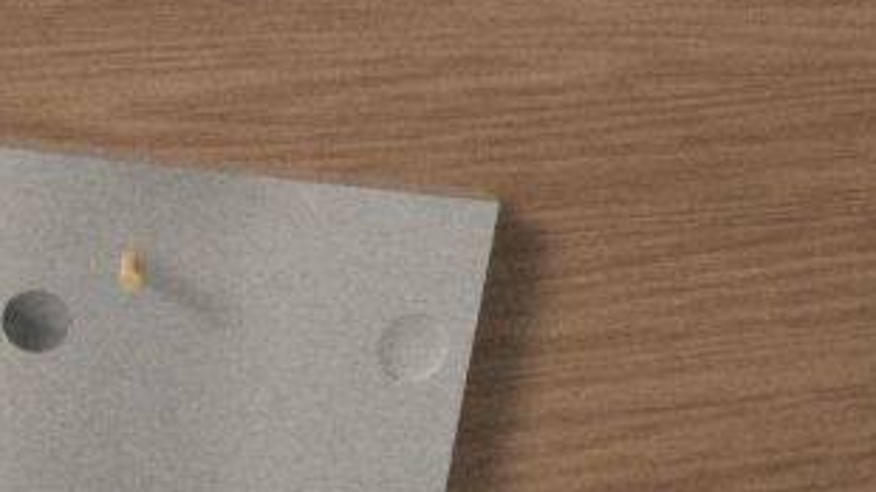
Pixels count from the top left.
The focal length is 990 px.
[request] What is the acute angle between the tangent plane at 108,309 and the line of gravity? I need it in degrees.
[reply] ~90 degrees.
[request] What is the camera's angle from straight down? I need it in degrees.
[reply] ~22 degrees.
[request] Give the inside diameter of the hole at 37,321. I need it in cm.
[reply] ~2.1 centimeters.
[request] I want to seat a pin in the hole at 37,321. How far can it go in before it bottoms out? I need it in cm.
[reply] ~1.8 centimeters.
